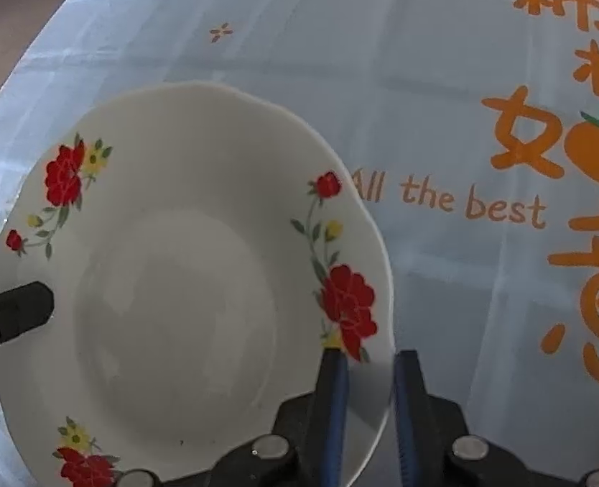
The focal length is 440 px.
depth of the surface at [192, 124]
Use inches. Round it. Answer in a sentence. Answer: By my estimate, the surface at [192, 124] is 6 in from the camera.
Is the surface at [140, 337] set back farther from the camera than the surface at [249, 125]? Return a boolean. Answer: True
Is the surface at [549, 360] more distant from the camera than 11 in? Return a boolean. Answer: False
